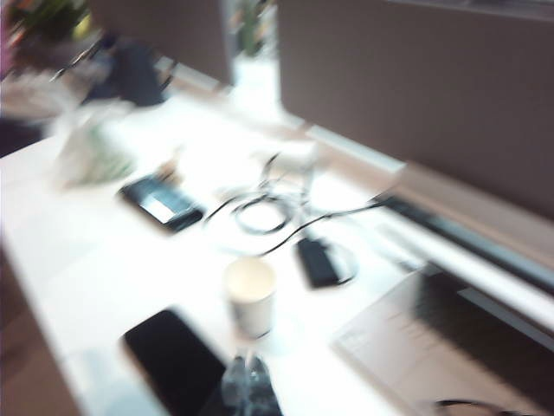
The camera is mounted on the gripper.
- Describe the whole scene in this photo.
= A blurry, brightly lit white desk runs alongside a dark grey partition, with small everyday items spread across it. A pale cup, flat dark devices, a black cable and a plastic bag sit on the surface, and a large flat silver or grey object with a dark area is at the lower right. Some greenery is visible in the background.
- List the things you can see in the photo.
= In view are a pale cup, flat black phone-like devices, a black cable, a small black box, a plastic bag, a large flat grey object, a white desk, a dark partition and some greenery.
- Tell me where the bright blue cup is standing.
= The cup is pale cream or white rather than bright blue, and it stands on the white desk.
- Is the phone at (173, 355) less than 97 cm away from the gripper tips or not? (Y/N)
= Y.
